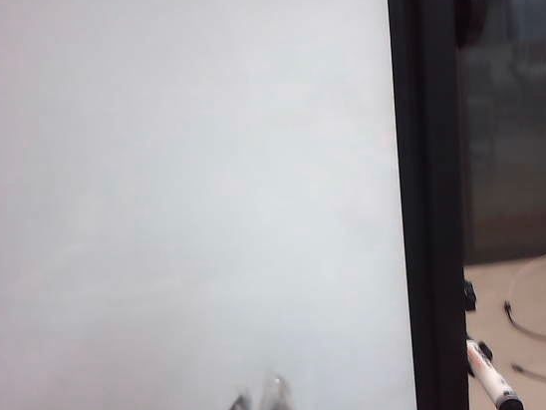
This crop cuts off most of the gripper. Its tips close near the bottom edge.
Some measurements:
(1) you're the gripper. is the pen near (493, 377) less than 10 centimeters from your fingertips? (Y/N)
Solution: N.
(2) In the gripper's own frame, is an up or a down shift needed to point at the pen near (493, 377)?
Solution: Down.
